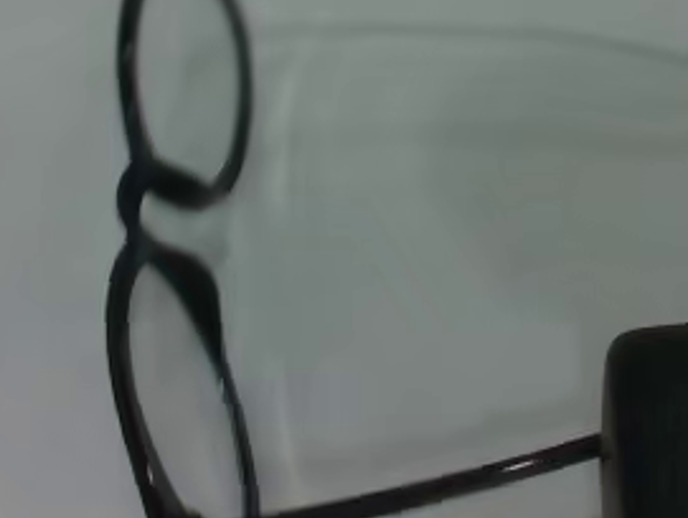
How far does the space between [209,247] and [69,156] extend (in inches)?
2.02

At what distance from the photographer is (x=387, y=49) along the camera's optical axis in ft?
1.174

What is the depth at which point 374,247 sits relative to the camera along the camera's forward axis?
1.103 feet

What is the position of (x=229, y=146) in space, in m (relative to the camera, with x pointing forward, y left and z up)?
(0.364, 0.027, 0.027)

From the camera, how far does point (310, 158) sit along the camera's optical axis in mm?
353

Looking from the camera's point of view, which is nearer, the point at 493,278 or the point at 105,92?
the point at 493,278

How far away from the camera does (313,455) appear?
321mm

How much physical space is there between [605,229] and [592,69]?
39 millimetres

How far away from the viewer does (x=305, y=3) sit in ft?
1.224

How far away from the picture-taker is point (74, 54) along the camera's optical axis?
0.395 meters

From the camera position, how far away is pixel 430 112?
1.134ft

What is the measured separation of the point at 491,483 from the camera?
303 mm

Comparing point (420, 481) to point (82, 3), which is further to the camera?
point (82, 3)

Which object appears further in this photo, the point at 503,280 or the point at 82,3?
the point at 82,3

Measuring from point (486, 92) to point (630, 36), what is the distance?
0.111 ft

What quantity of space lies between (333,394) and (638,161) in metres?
0.080

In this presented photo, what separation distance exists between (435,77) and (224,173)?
0.176 ft

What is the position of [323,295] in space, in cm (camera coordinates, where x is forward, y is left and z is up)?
(33.6, 0.4, -0.8)

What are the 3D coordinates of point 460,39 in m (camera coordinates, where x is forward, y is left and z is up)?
(0.351, -0.027, 0.050)

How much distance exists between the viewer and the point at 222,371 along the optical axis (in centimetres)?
33.5

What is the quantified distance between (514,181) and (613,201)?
23mm
